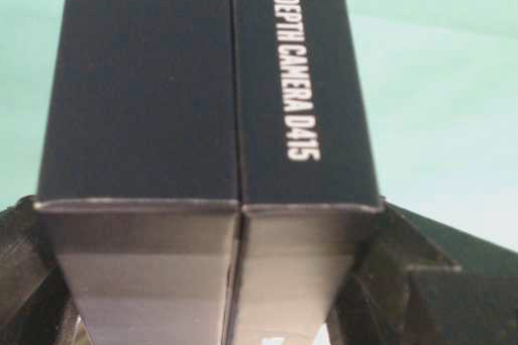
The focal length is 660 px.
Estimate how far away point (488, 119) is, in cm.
43.7
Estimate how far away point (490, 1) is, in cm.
40.4
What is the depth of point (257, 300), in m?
0.117
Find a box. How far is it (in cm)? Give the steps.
Location: (138, 197)
Edges: (43, 153), (235, 153)
Apparent span = 235 - 43 = 192 px
Real span ≈ 2.7 cm
Depth = focal length × real span / apparent span = 660 × 2.7 / 192 = 9.3 cm
